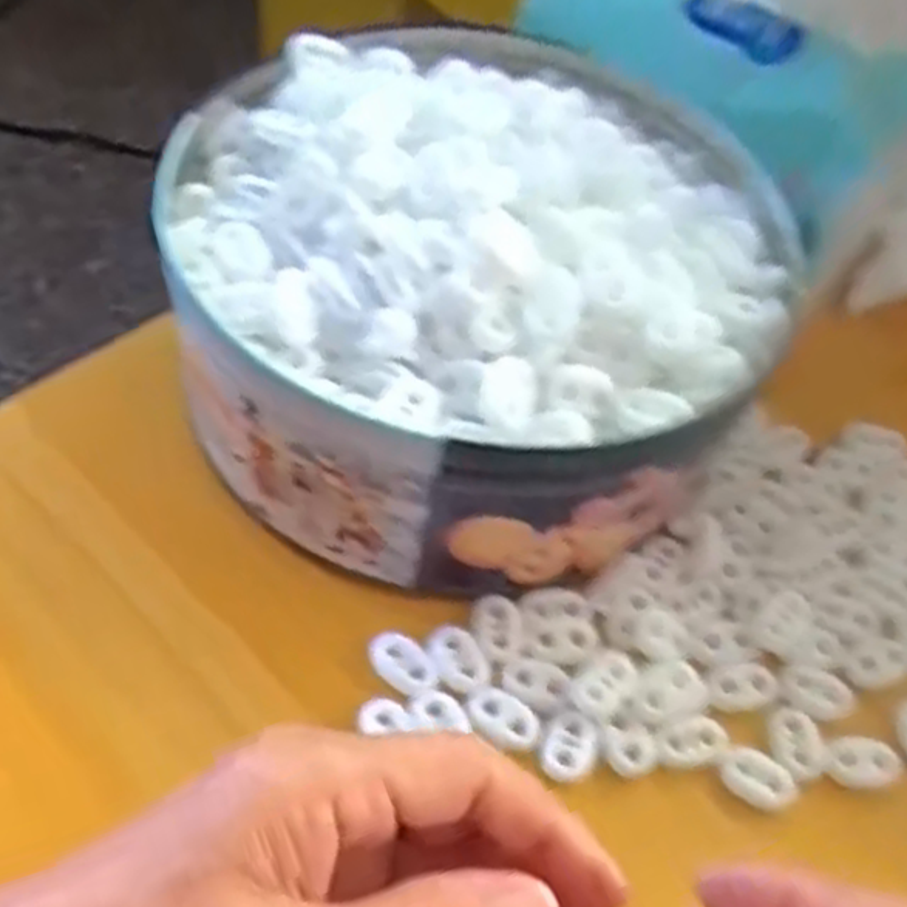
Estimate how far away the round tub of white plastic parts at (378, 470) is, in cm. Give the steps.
Edge pixels: (162, 280), (801, 280)
True size: about 20.7 cm
Size in the image = 801 - 162 = 639 px
Focal length: about 1090 px
Depth = focal length * true size / size in the image = 1090 * 20.7 / 639 = 35.3 cm
